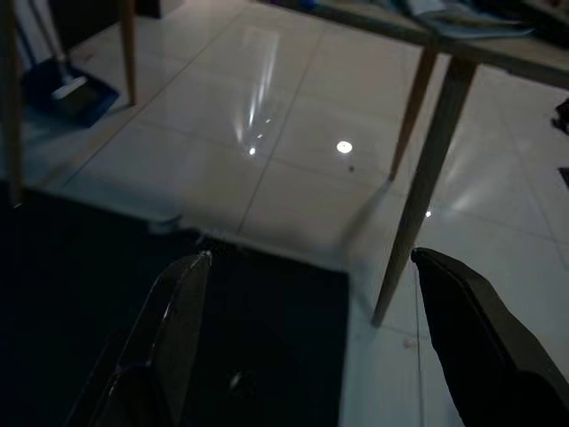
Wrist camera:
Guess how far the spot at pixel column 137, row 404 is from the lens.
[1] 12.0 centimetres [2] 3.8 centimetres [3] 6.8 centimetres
[3] 6.8 centimetres
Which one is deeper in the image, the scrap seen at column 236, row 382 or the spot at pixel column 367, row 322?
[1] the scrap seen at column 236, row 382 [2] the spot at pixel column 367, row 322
[2] the spot at pixel column 367, row 322
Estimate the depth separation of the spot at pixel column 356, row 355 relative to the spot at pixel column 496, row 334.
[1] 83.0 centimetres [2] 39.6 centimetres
[1] 83.0 centimetres
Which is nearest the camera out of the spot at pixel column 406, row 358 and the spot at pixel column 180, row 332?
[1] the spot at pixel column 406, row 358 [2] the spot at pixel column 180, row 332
[2] the spot at pixel column 180, row 332
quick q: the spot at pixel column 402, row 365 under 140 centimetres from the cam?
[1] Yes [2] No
[1] Yes
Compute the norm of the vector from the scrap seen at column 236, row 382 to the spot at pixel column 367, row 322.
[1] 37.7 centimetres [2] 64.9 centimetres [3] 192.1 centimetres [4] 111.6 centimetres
[1] 37.7 centimetres
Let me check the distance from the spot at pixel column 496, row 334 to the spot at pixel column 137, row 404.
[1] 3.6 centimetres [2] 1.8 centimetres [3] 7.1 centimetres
[3] 7.1 centimetres
